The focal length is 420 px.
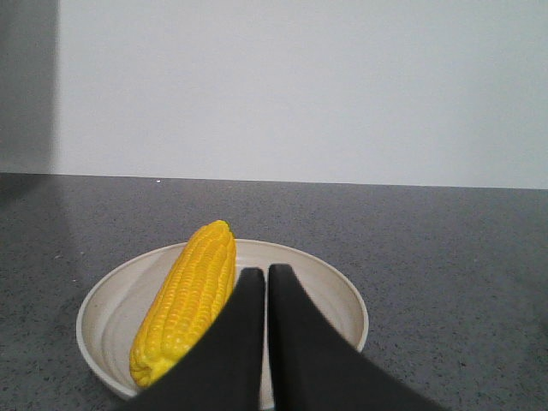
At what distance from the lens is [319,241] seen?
18.07 inches

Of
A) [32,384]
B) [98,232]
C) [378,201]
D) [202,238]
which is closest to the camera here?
[32,384]

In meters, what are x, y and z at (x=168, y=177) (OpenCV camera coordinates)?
(-0.150, -0.011, 0.659)

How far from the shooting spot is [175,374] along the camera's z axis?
6.7cm

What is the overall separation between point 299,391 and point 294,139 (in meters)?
0.60

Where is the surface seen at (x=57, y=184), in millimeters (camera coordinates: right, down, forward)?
(-288, 0, 591)

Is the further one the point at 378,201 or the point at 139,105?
the point at 139,105

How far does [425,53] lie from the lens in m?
0.61

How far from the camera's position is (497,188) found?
673mm

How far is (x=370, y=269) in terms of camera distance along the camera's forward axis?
0.41 m

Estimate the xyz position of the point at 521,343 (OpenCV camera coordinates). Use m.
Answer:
(0.190, 0.117, 0.312)

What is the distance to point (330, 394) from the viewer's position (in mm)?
60

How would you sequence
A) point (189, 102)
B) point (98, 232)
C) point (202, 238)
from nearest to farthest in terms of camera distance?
point (202, 238) → point (98, 232) → point (189, 102)

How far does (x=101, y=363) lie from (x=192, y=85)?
45.1cm

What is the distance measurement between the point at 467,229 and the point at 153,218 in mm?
379

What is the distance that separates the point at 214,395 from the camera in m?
0.06

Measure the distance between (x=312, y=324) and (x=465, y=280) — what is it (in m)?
0.37

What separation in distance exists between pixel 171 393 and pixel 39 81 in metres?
0.66

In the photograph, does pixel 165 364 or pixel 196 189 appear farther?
pixel 196 189

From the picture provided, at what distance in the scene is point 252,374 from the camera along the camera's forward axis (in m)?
0.07

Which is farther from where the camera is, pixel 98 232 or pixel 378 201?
pixel 378 201

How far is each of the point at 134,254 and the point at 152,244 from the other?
26 millimetres

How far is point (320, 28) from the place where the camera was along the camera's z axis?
0.60 metres
